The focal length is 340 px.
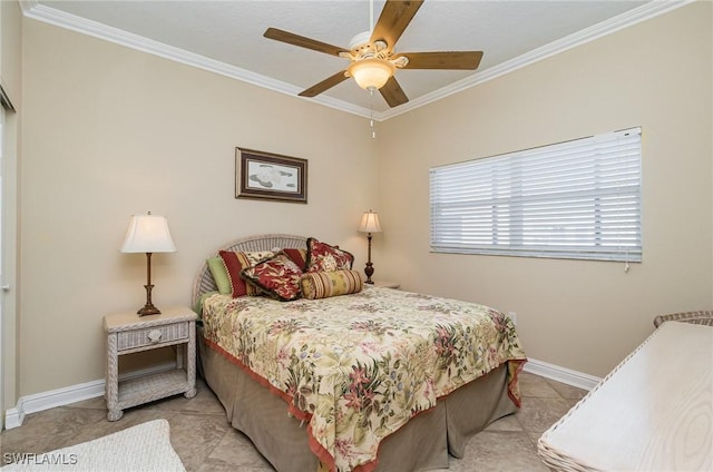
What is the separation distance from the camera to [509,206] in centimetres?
321

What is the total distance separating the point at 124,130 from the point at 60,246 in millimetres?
993

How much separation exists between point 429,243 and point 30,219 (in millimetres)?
3463

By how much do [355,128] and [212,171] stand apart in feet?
6.21

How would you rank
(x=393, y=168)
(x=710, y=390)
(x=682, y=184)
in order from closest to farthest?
(x=710, y=390) → (x=682, y=184) → (x=393, y=168)

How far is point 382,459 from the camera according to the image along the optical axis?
1531 mm

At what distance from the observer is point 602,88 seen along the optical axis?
261 centimetres

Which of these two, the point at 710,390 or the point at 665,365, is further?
the point at 665,365

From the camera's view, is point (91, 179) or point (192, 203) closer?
point (91, 179)

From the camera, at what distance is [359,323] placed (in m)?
1.93

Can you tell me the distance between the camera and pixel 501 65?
314 cm

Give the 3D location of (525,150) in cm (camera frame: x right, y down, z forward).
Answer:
(154, -78, 307)

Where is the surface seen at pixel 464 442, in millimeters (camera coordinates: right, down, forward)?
(625, 1201, 1959)

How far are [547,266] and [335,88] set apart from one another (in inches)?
108

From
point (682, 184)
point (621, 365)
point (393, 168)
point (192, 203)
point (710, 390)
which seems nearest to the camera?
point (710, 390)

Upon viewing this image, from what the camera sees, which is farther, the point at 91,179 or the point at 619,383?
the point at 91,179

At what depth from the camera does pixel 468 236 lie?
3.53 metres

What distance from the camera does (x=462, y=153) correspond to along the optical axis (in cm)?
353

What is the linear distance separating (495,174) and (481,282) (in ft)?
3.54

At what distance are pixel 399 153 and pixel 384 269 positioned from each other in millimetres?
1504

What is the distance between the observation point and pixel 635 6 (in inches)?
93.1

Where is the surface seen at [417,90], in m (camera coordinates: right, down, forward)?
(0.66, -1.59, 3.68)

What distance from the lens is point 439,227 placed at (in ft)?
12.4
